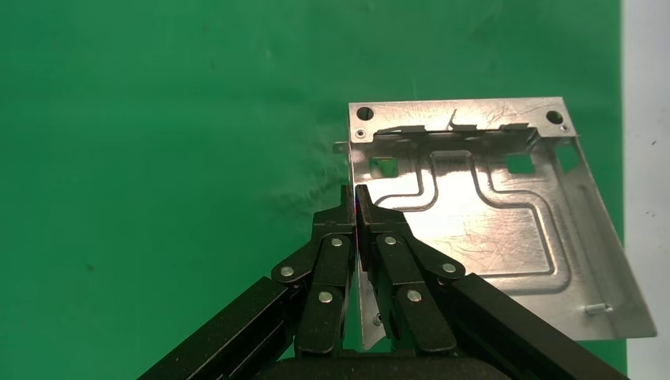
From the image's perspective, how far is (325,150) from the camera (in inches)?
9.11

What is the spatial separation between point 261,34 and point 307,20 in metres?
0.033

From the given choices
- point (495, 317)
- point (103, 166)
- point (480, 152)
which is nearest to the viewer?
point (495, 317)

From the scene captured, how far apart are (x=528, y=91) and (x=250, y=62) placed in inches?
7.68

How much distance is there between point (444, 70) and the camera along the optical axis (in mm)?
238

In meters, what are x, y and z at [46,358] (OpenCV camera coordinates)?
(-0.180, 0.101, 0.211)

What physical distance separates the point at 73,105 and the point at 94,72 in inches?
0.97

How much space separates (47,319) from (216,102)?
17.1 centimetres

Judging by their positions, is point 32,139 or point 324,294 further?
point 32,139

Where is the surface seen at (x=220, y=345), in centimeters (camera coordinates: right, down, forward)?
(-2.6, 3.4, 7.7)

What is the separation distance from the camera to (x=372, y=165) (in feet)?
0.572

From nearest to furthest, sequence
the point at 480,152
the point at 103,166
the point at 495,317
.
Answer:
the point at 495,317
the point at 480,152
the point at 103,166

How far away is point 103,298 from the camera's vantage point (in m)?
0.216

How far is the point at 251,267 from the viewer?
0.739 feet

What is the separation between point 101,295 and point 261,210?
11.3cm

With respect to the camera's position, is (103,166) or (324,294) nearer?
(324,294)

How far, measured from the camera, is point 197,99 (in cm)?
22.8

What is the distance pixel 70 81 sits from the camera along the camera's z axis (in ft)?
0.707

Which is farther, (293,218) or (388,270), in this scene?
(293,218)

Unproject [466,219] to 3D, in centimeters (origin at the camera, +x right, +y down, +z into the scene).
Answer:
(6.2, 1.2, 16.6)

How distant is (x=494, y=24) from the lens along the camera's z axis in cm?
24.3

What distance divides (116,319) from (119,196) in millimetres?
77

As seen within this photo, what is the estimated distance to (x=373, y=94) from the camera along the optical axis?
233mm
